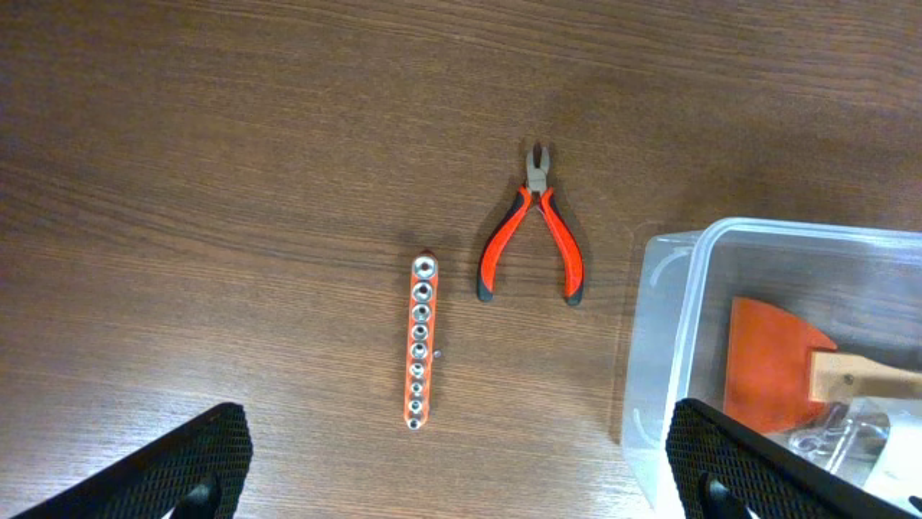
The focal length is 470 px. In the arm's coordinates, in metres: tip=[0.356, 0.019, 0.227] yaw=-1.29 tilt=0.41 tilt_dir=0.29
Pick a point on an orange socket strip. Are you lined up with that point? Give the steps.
Orange socket strip: pixel (424, 276)
Where the gripper would land: (461, 293)
Gap right in the picture ≈ -0.025 m
Gap up in the picture ≈ 0.014 m
Picture right, in the arm's axes = (cos(yaw), sin(yaw)) = (cos(-1.29), sin(-1.29)) = (0.277, -0.961)
Picture up, in the arm's axes = (-sin(yaw), cos(yaw)) = (0.961, 0.277)
Move = gap right × picture right + gap up × picture up = -0.025 × (0.277, -0.961) + 0.014 × (0.961, 0.277) = (0.007, 0.028) m
Goal = tip + move = (0.356, 0.019) + (0.007, 0.028) = (0.363, 0.047) m
Length of the move = √(0.007² + 0.028²) = 0.029 m
Lined up (within 0.02 m)? 0.029 ≥ 0.02, so no
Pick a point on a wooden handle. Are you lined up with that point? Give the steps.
Wooden handle: pixel (846, 375)
Where the gripper would land: (461, 293)
Gap right in the picture ≈ 0.265 m
Gap up in the picture ≈ -0.051 m
Picture right, in the arm's axes = (cos(yaw), sin(yaw)) = (cos(-1.29), sin(-1.29)) = (0.277, -0.961)
Picture up, in the arm's axes = (-sin(yaw), cos(yaw)) = (0.961, 0.277)
Move = gap right × picture right + gap up × picture up = 0.265 × (0.277, -0.961) + (-0.051) × (0.961, 0.277) = (0.024, -0.269) m
Goal = tip + move = (0.356, 0.019) + (0.024, -0.269) = (0.380, -0.250) m
Length of the move = √(0.024² + (-0.269)²) = 0.270 m
Lined up (within 0.02 m)? 0.270 ≥ 0.02, so no
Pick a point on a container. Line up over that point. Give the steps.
Container: pixel (837, 273)
Where the gripper would land: (461, 293)
Gap right in the picture ≈ 0.270 m
Gap up in the picture ≈ 0.017 m
Picture right, in the arm's axes = (cos(yaw), sin(yaw)) = (cos(-1.29), sin(-1.29)) = (0.277, -0.961)
Picture up, in the arm's axes = (-sin(yaw), cos(yaw)) = (0.961, 0.277)
Move = gap right × picture right + gap up × picture up = 0.270 × (0.277, -0.961) + 0.017 × (0.961, 0.277) = (0.091, -0.255) m
Goal = tip + move = (0.356, 0.019) + (0.091, -0.255) = (0.447, -0.236) m
Length of the move = √(0.091² + (-0.255)²) = 0.271 m
Lined up to begin with (within 0.02 m)? 0.271 ≥ 0.02, so no
